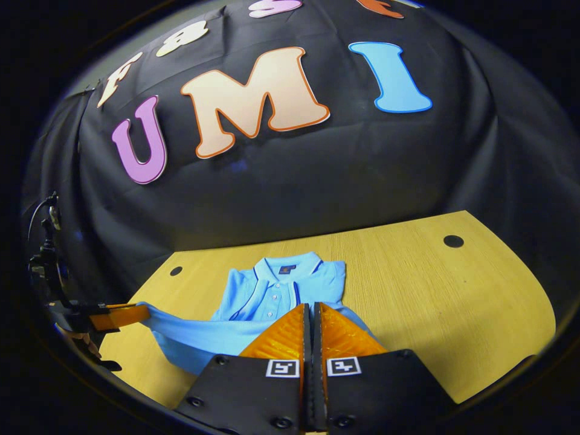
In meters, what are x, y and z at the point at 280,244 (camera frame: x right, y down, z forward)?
(-0.031, 0.092, 0.579)

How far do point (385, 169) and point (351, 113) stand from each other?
7.19 inches

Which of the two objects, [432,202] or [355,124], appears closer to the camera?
[355,124]

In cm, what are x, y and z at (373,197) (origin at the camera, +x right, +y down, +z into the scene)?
(22.1, -6.3, 48.0)

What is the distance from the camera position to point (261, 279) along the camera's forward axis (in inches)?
17.04

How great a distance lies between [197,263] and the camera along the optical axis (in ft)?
1.946

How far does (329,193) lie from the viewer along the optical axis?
0.488 meters

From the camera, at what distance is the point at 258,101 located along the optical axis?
38.6cm

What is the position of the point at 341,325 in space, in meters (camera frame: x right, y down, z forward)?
(0.031, 0.078, 0.101)

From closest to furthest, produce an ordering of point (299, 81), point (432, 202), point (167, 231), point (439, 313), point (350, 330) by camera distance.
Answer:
point (350, 330) < point (439, 313) < point (299, 81) < point (432, 202) < point (167, 231)

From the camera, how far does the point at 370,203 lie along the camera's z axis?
49.1 cm

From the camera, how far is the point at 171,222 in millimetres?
585

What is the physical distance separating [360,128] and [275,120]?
202 mm

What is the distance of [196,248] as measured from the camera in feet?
2.144

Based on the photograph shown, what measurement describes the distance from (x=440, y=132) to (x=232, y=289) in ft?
2.348

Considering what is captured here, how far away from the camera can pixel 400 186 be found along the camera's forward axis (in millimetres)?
455

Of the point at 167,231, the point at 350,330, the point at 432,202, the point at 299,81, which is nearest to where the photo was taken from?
the point at 350,330

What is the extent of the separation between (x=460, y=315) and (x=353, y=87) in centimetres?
59.3

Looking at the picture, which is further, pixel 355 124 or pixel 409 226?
pixel 409 226

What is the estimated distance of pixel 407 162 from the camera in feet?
1.373

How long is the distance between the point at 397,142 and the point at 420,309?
1.410 ft

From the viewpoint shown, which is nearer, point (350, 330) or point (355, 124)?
point (350, 330)

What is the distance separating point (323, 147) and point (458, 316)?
49.5 centimetres
